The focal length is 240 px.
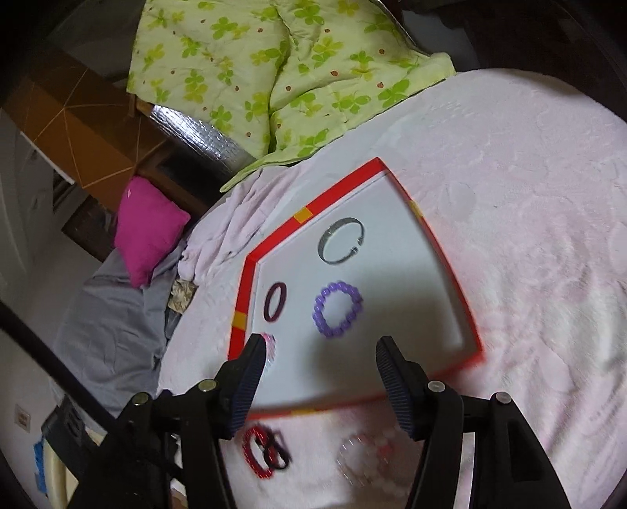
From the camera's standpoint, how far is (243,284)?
0.36m

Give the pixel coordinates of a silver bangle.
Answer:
(340, 241)

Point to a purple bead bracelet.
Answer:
(338, 309)

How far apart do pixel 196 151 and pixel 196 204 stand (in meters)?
0.27

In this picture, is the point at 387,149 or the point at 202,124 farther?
the point at 202,124

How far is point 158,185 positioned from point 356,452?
103.3cm

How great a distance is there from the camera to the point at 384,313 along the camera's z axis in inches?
7.78

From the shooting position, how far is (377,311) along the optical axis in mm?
202

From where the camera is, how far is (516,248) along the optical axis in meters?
0.14

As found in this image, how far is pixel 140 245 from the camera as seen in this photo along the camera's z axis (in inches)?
28.16

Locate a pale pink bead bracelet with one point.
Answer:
[269, 345]

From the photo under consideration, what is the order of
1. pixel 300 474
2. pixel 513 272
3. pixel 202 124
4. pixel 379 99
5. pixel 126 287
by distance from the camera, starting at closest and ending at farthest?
pixel 513 272
pixel 300 474
pixel 379 99
pixel 126 287
pixel 202 124

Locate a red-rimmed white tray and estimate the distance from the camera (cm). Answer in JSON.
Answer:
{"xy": [274, 239], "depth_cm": 37.2}

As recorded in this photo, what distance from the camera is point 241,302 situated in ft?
1.12

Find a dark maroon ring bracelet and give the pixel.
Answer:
(274, 302)

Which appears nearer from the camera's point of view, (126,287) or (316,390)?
(316,390)

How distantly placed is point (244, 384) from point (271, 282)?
0.27 metres

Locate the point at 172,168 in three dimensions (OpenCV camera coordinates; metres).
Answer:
(-0.631, -0.465, 0.826)

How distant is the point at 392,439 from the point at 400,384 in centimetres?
10.1

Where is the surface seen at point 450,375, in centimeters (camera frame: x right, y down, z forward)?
(9.0, 6.7, 13.5)

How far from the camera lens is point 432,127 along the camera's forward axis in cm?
29.1

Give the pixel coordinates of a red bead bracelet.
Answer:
[255,452]

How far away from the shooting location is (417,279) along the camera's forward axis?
0.627ft
